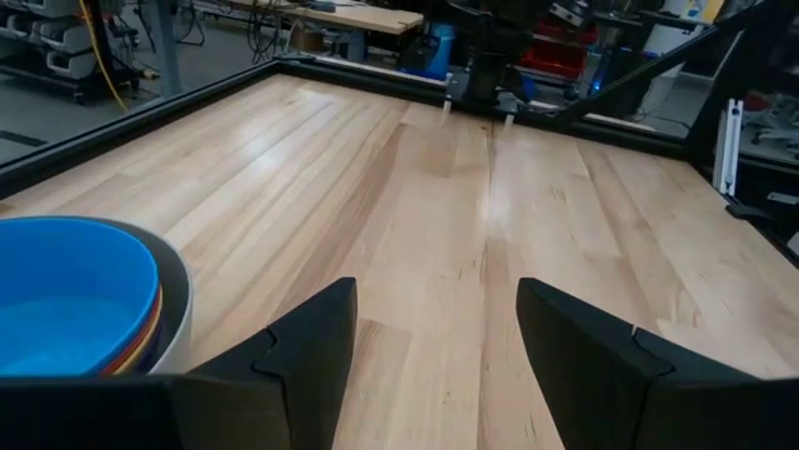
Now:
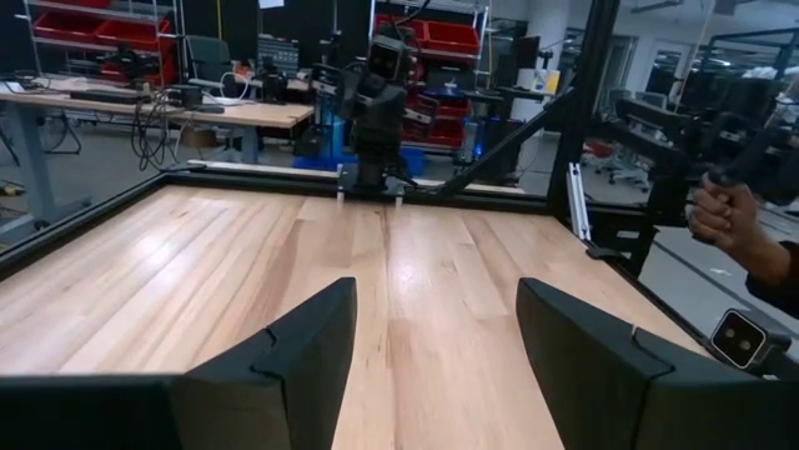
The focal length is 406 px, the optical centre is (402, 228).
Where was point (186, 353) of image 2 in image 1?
[285, 230]
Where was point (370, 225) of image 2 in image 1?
[475, 140]
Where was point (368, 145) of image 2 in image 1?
[485, 53]
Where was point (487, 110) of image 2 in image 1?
[617, 39]
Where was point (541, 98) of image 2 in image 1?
[691, 27]
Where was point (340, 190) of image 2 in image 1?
[447, 99]
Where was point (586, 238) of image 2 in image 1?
[728, 192]
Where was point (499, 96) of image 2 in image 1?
[638, 22]
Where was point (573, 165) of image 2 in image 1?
[734, 103]
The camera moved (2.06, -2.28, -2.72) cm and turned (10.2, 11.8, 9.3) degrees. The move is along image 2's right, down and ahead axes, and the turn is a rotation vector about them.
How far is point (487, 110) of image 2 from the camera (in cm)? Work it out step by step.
In image 1: (617, 39)
Lens distortion: small
With the camera's turn undone = (617, 39) rotated by (-10.2, -11.8, -9.3) degrees = (487, 110)
Disparity in x = 487 - 487 = 0 px, too small to triangulate
Depth: about 426.5 cm
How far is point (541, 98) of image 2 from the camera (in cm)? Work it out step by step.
In image 1: (691, 27)
Lens distortion: small
With the camera's turn undone = (691, 27) rotated by (-10.2, -11.8, -9.3) degrees = (542, 96)
Disparity in y = 96 - 98 = -2 px, too small to triangulate
Depth: about 434.3 cm
